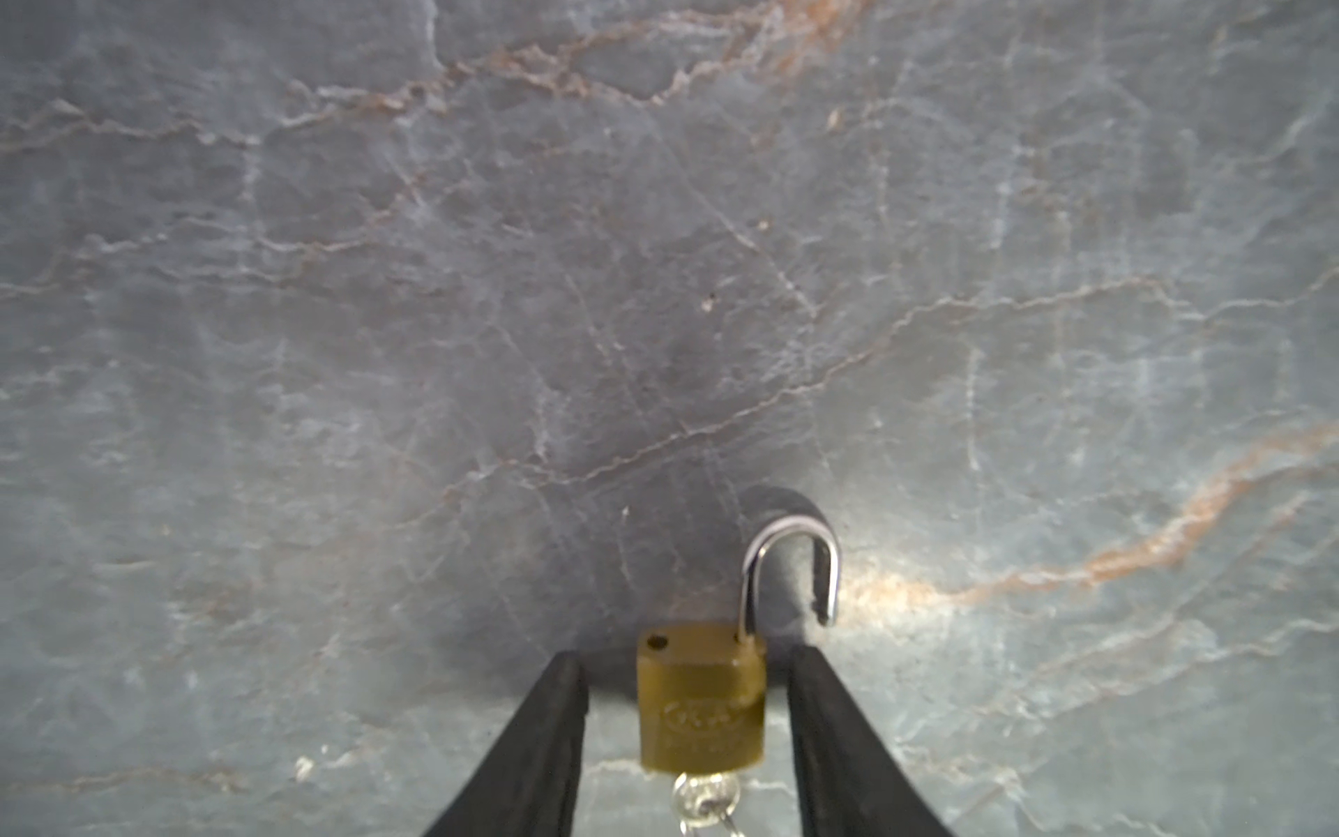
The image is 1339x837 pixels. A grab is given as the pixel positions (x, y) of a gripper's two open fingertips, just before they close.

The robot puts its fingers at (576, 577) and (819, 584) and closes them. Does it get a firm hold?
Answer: No

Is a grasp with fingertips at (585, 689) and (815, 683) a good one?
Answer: Yes

